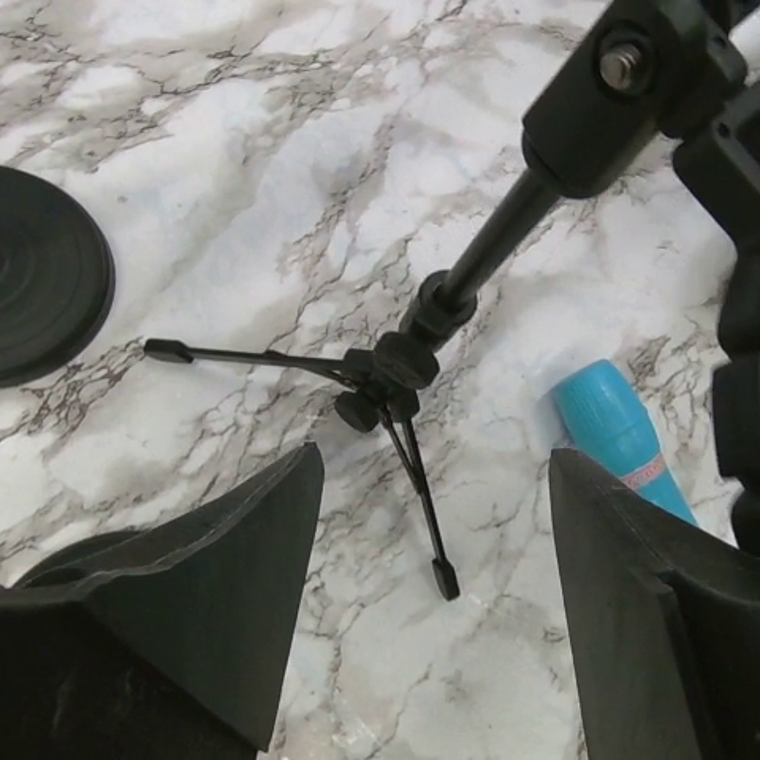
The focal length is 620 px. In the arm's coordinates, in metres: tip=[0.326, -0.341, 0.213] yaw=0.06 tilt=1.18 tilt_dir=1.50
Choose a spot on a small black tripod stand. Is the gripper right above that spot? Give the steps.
Small black tripod stand: pixel (399, 372)
Going straight down, the gripper lands at: (340, 522)
Error right in the image ≈ -0.003 m
Error up in the image ≈ 0.036 m
Image right, in the arm's axes = (cos(yaw), sin(yaw)) = (cos(0.06), sin(0.06)) = (0.998, 0.060)
Image up, in the arm's axes = (-sin(yaw), cos(yaw)) = (-0.060, 0.998)
Move = error right × image right + error up × image up = -0.003 × (0.998, 0.060) + 0.036 × (-0.060, 0.998) = (-0.005, 0.036) m
New position = tip + move = (0.326, -0.341) + (-0.005, 0.036) = (0.321, -0.305) m
Distance to move = √((-0.005)² + 0.036²) = 0.036 m
Lined up (within 0.02 m)? 0.036 ≥ 0.02, so no
